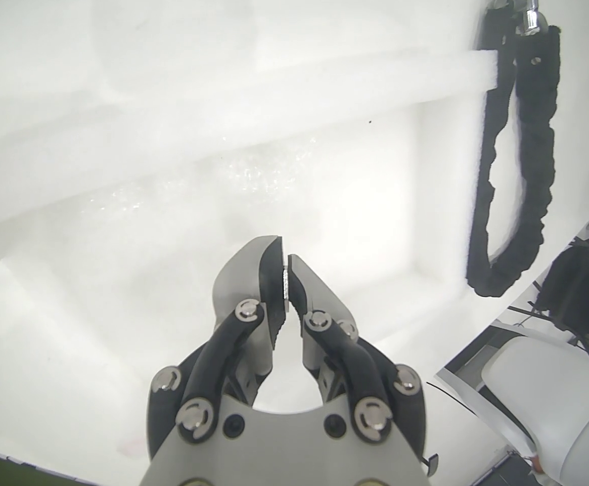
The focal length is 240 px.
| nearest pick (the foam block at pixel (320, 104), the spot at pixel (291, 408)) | the foam block at pixel (320, 104) |
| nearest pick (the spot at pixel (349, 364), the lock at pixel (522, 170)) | the spot at pixel (349, 364) |
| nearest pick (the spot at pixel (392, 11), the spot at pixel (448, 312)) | the spot at pixel (392, 11) |
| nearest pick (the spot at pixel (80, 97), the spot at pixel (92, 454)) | the spot at pixel (80, 97) |
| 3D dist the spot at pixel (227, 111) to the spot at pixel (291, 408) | 25.5 centimetres |
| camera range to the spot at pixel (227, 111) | 12.3 centimetres |
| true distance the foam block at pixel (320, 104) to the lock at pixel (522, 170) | 23.1 centimetres |
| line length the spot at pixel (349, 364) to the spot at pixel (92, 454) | 22.3 centimetres |
